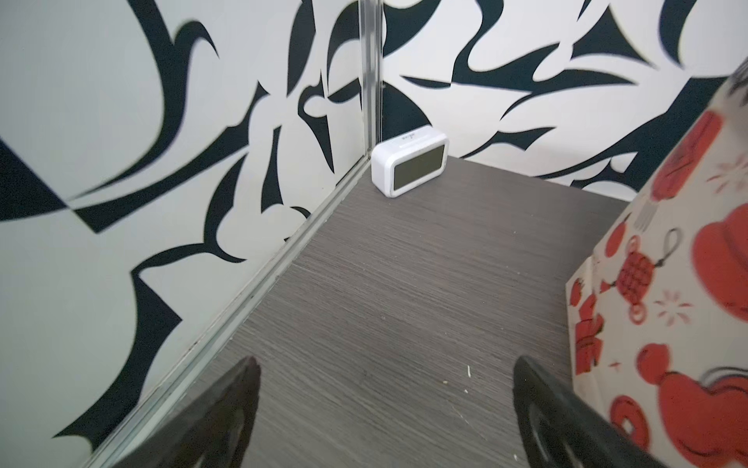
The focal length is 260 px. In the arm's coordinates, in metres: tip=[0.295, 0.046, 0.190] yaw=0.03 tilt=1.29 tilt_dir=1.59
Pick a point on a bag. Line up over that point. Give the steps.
Bag: pixel (667, 284)
Where the gripper would land: (376, 460)
Gap right in the image: about 0.189 m
Gap up in the image: about 0.062 m
Image right, in the arm's axes = (cos(yaw), sin(yaw)) = (cos(0.03), sin(0.03)) = (1.000, 0.030)
Image up, in the arm's axes = (-sin(yaw), cos(yaw)) = (-0.030, 1.000)
Move = gap right * image right + gap up * image up = 0.189 * (1.000, 0.030) + 0.062 * (-0.030, 1.000) = (0.187, 0.068) m
Target = tip + move = (0.295, 0.046) + (0.187, 0.068) = (0.482, 0.114) m
Length of the move = sqrt(0.187^2 + 0.068^2) = 0.199 m
Already lined up (within 0.02 m)? 0.199 >= 0.02, so no
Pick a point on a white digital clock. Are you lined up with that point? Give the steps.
White digital clock: pixel (411, 166)
Where the gripper would land: (376, 460)
Gap right in the image: about 0.055 m
Gap up in the image: about 0.332 m
Image right, in the arm's axes = (cos(yaw), sin(yaw)) = (cos(0.03), sin(0.03)) = (1.000, 0.030)
Image up, in the arm's axes = (-sin(yaw), cos(yaw)) = (-0.030, 1.000)
Move = gap right * image right + gap up * image up = 0.055 * (1.000, 0.030) + 0.332 * (-0.030, 1.000) = (0.045, 0.334) m
Target = tip + move = (0.295, 0.046) + (0.045, 0.334) = (0.340, 0.380) m
Length of the move = sqrt(0.045^2 + 0.334^2) = 0.337 m
Lined up (within 0.02 m)? 0.337 >= 0.02, so no
